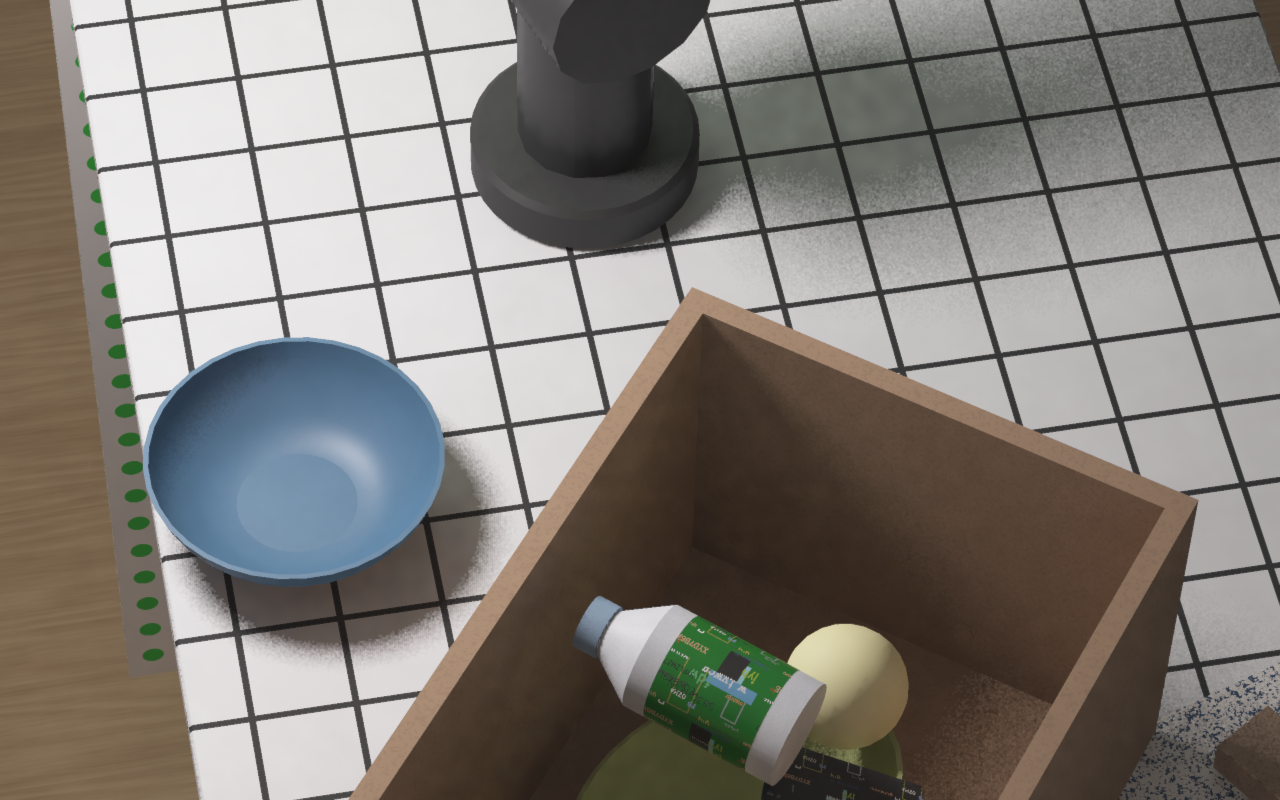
### how wide the bottle is? Roughly is fine. Spell it out.
six centimetres

### Let me know the length of the bottle. Roughly is fine. Spell it out.
thirteen centimetres

### What's the actual width across the bowl near 294,460? Roughly is fine. Spell it out.
seventeen centimetres

### depth from camera for the bottle
Roughly is fine. Spell it out.
two hundred forty-nine centimetres

